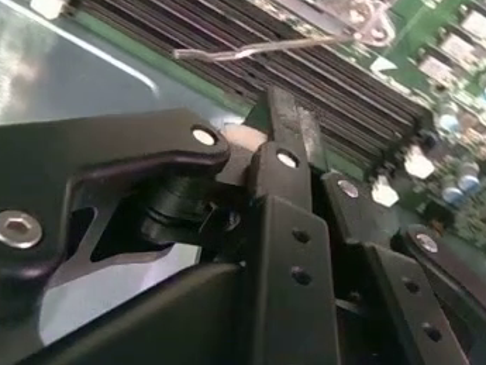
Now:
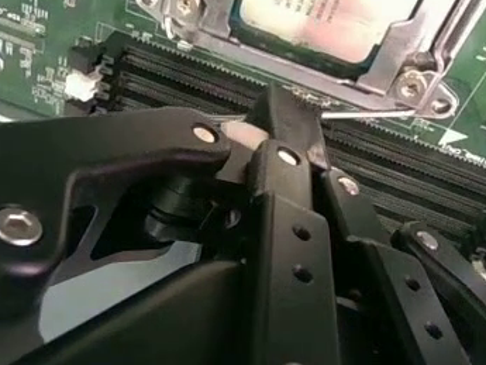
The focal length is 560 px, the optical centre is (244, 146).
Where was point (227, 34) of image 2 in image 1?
out of view
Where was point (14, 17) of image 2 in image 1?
out of view
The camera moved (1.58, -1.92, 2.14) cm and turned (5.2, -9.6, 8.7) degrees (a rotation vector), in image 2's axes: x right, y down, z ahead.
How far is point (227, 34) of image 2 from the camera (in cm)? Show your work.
Same point in image 1: out of view, so can't triangulate
Depth ~ 16.5 cm
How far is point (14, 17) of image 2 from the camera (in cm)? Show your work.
Same point in image 1: out of view, so can't triangulate
Depth ~ 18.7 cm
